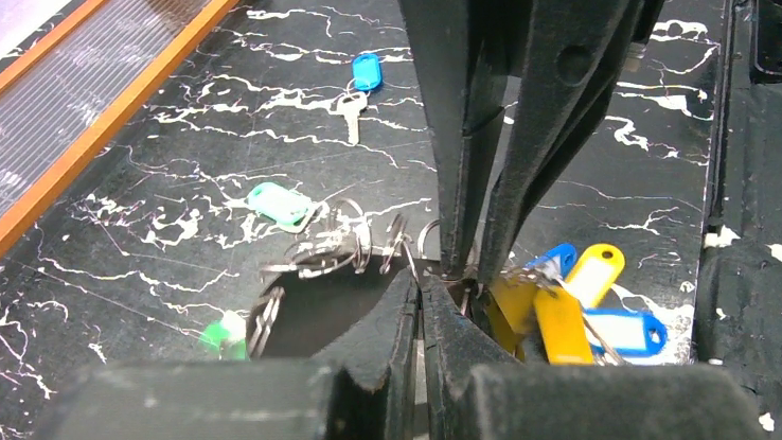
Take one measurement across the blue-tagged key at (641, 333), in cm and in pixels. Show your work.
Real span ≈ 3.4 cm
Endpoints: (598, 332), (667, 335)
Span in pixels = √((667 - 598)² + (335 - 332)²) = 69 px
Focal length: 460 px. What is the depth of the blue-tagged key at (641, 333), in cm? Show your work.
Depth = focal length × real span / span in pixels = 460 × 3.4 / 69 = 22.7 cm
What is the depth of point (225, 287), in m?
0.29
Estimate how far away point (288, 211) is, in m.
0.30
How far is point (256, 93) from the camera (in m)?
0.39
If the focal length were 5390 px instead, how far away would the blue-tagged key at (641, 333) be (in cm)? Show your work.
Depth = focal length × real span / span in pixels = 5390 × 3.4 / 69 = 265.6 cm
